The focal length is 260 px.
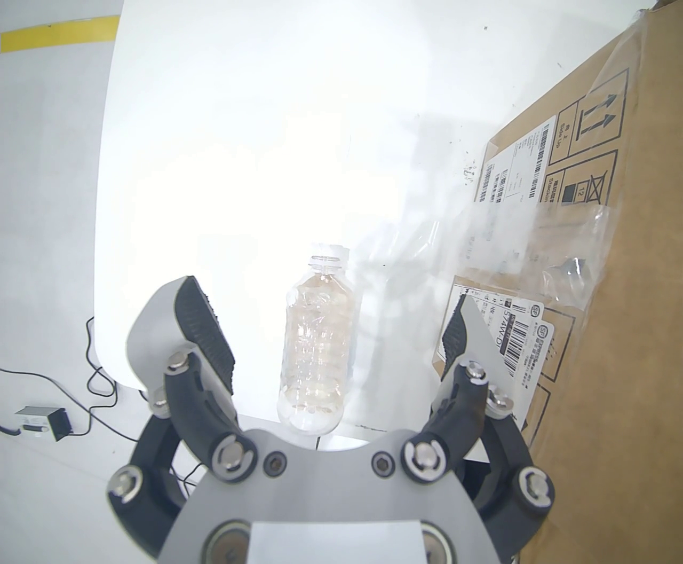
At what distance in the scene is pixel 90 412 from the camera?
3.453 feet

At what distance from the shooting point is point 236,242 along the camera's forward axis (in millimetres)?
277

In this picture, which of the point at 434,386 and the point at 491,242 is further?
the point at 434,386

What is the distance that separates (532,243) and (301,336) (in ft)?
0.662

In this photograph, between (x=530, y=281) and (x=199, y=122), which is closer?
(x=530, y=281)

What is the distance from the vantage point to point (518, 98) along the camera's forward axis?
0.765 feet

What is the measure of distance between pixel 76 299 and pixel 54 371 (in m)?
0.375

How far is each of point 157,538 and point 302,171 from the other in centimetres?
27.1

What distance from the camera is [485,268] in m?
0.205

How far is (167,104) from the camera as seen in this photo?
10.07 inches

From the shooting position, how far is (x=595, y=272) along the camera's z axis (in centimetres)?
10.6

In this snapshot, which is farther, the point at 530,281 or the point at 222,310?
the point at 222,310

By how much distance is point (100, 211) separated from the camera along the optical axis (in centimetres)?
28.2

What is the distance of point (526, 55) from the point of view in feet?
0.739

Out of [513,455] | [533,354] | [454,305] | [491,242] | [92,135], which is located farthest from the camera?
[92,135]

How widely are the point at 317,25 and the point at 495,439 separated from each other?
1.139 ft

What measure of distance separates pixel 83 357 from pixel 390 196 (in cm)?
141.1

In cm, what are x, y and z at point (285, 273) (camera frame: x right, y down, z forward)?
(-5.1, -1.3, 27.9)

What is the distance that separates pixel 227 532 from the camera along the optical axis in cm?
4.6

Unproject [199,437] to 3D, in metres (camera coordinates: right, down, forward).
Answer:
(-0.035, 0.040, 0.065)

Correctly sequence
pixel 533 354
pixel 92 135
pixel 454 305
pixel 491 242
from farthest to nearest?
pixel 92 135 → pixel 454 305 → pixel 491 242 → pixel 533 354

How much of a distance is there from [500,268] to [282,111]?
0.247 meters

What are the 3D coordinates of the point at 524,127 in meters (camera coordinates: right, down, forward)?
(0.143, -0.116, 0.177)
